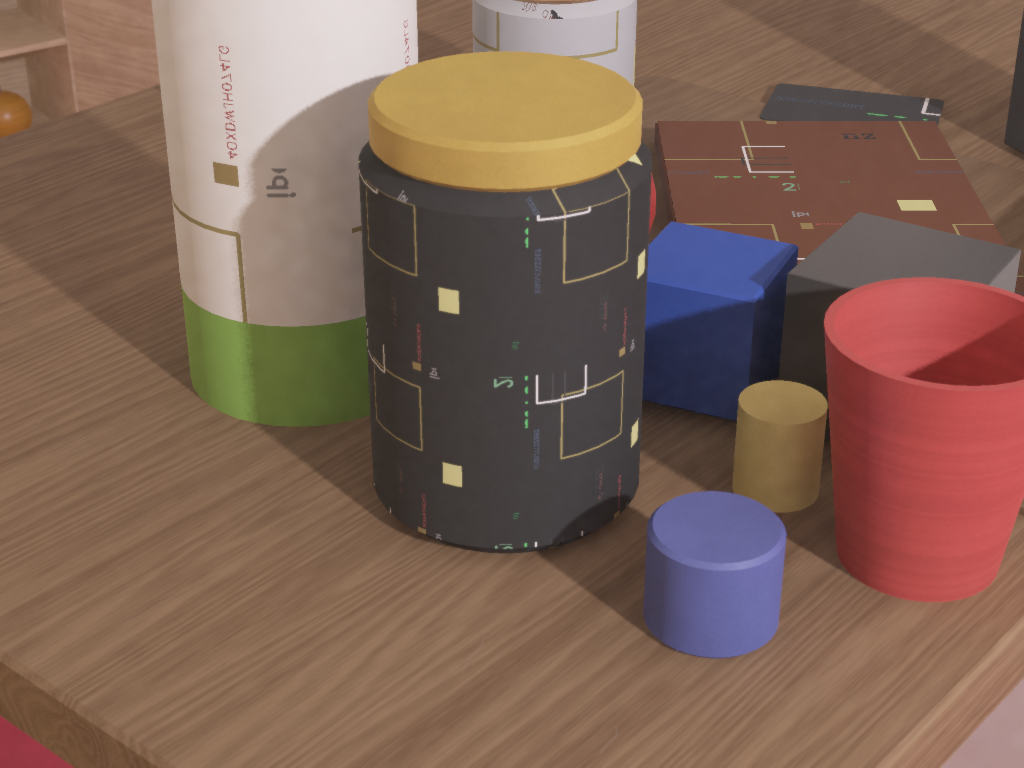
Prompt: Is the cylinder near (713, 574) farther from the camera than the card near (846, 105)?
Response: No.

Prompt: Farther one, pixel (631, 93) or pixel (350, 340)? Reply in plain English.
Response: Of pixel (631, 93) and pixel (350, 340), the more distant from the viewpoint is pixel (350, 340).

Prompt: Find the distance between the jar near (505, 296) and the camera. Roughly is fine. Reply in plain English.
Response: As far as I can tell, the jar near (505, 296) is 503 millimetres from the camera.

Prompt: Give the depth of pixel (690, 606) relative to the camera. Roughly is fine. Reply in plain English.
Response: The camera sees pixel (690, 606) at a depth of 499 millimetres.

